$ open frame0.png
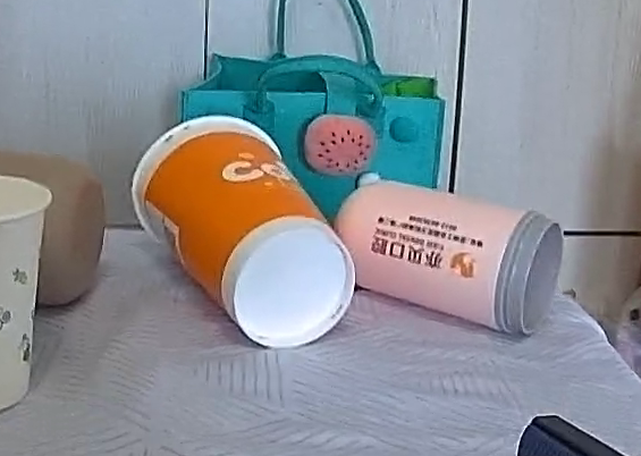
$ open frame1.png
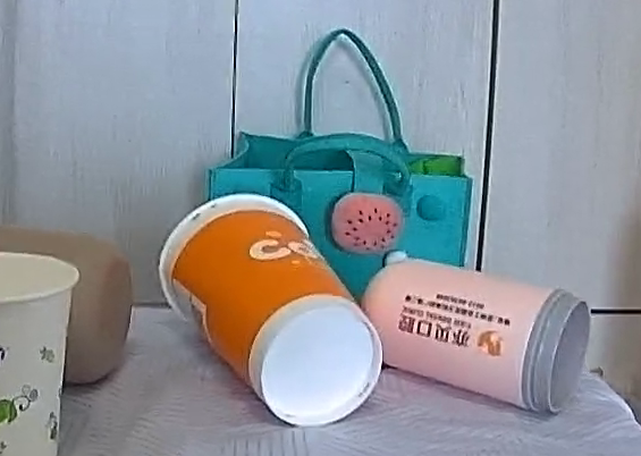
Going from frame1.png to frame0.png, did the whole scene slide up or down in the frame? up
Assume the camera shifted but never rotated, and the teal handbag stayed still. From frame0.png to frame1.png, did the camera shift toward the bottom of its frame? no
